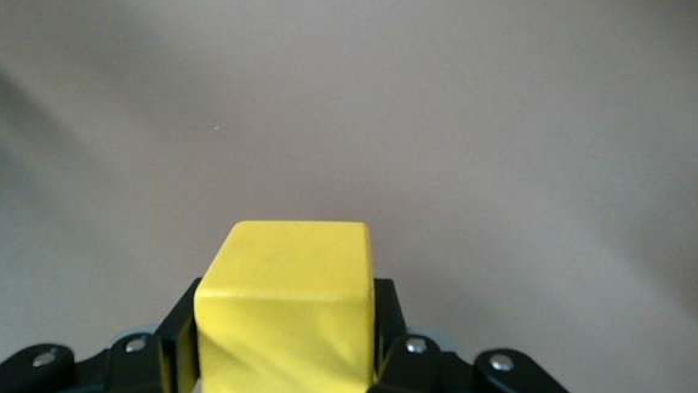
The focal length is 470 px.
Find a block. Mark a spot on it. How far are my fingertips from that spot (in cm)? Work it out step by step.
Where the fingertips would meet: at (295, 305), depth: about 16.4 cm
Block: at (287, 320), depth: about 12.6 cm
Forward = object depth - fingertip depth = 12.6 - 16.4 = -3.8 cm
Right of the fingertips: about 0.0 cm
Down from the fingertips: about -1.0 cm
Straight-line distance = sqrt(forward^2 + right^2 + down^2) = sqrt((-3.8)^2 + 0.0^2 + (-1.0)^2) = 3.9 cm
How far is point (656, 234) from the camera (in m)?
0.361
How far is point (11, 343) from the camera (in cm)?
44.8
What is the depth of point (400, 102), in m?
0.374
